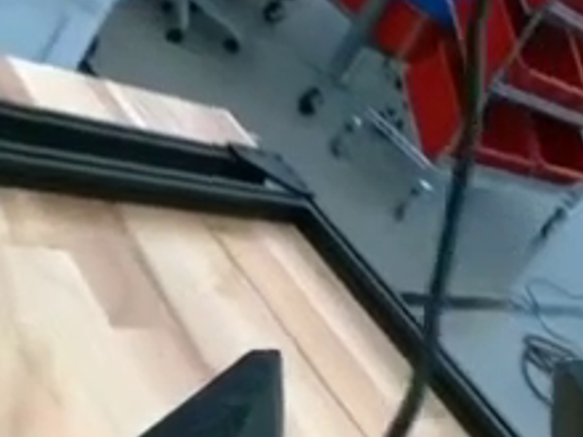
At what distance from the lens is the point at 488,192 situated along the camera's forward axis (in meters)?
4.018

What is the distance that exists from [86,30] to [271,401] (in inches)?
68.23

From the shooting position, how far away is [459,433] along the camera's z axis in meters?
0.555

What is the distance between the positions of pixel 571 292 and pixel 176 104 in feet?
9.823

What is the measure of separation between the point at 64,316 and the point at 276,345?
13.8 centimetres

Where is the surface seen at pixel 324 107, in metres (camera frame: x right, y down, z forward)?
(0.147, -0.472, 3.686)

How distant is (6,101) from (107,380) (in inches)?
9.08

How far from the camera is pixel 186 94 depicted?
3.058 metres

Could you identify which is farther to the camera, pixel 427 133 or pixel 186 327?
pixel 427 133

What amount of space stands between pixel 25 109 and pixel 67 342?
0.665 ft

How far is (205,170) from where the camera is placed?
0.669m

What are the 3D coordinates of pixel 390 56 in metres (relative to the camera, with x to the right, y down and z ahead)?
(0.408, -0.653, 3.485)

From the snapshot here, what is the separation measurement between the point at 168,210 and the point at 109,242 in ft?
0.252

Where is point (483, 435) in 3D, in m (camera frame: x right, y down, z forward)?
(0.127, 0.144, 0.554)

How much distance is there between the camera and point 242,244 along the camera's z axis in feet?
2.029

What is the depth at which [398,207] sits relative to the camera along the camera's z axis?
323.4 centimetres

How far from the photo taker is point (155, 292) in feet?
1.674

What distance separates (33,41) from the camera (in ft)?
5.402

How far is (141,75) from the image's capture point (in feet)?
9.779
